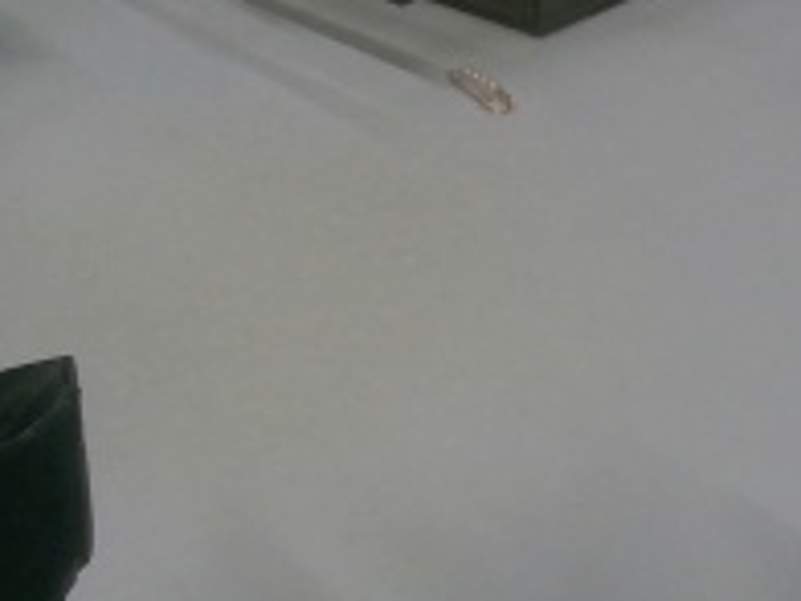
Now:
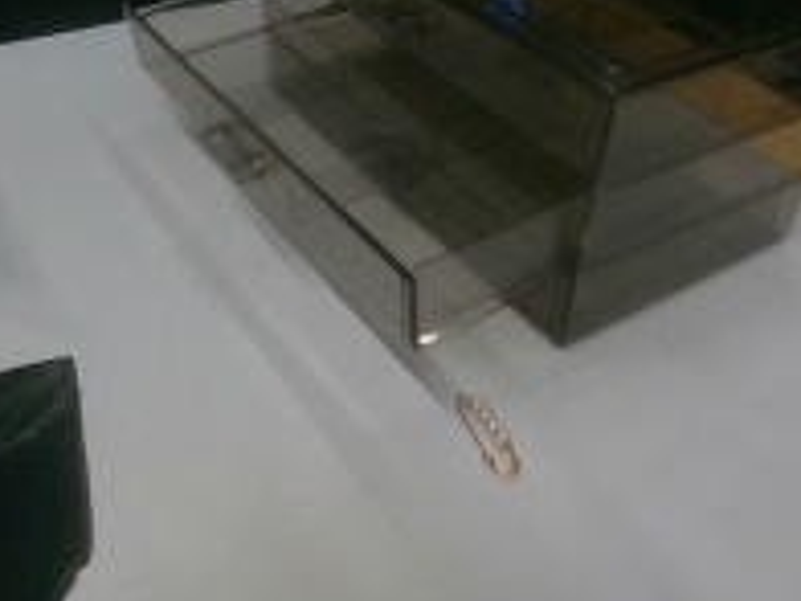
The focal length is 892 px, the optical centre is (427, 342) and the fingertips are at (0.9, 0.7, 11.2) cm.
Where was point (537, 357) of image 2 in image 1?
[517, 45]
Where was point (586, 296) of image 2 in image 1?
out of view
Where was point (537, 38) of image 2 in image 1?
out of view
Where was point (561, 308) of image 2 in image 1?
out of view
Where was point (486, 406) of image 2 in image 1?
[476, 70]
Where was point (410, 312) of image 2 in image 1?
out of view
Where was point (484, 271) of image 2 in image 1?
out of view
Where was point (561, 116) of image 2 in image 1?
out of view
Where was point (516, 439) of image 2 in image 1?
[507, 87]
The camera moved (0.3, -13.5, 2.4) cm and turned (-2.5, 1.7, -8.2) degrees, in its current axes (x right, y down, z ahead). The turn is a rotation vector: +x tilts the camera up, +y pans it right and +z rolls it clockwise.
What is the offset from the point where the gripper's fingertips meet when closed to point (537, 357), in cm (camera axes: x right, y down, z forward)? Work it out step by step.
Same point in image 1: (517, 45)
Lens distortion: small
Without the rotation = (517, 45) rotated by (2.5, -1.7, 8.2) degrees = (536, 17)
Disparity in y = 17 - 357 = -340 px
Pixels from centre = 17 - 342 = -325 px
Depth = (focal length * move down - pixels from centre * move ahead) / disparity = (892 * (-13.5) - (-325) * 2.4) / (-340) = (-12042 - (-780)) / (-340) = -11262 / (-340) = 33.1 cm
Right of the camera = (x - centre x) * depth / focal length = (537 - 427) * 33.1 / 892 = 4.1 cm
Down from the camera = (y - centre y) * depth / focal length = (357 - 342) * 33.1 / 892 = 0.6 cm
From the fingertips = (right, down, depth) - fingertips = (4.1, 0.6, 33.1) - (0.9, 0.7, 11.2) = (3.2, -0.1, 21.9) cm
Between the fingers? no
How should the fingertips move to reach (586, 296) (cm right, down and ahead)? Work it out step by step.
Same point in image 1: out of view, so can't triangulate
Depth by eye ~ 31.9 cm
Right of the camera = (x - centre x) * depth / focal length = (586 - 427) * 31.9 / 892 = 5.7 cm
Down from the camera = (y - centre y) * depth / focal length = (296 - 342) * 31.9 / 892 = -1.6 cm
From the fingertips = (right, down, depth) - fingertips = (5.7, -1.6, 31.9) - (0.9, 0.7, 11.2) = (4.8, -2.3, 20.7) cm
Between the fingers? no
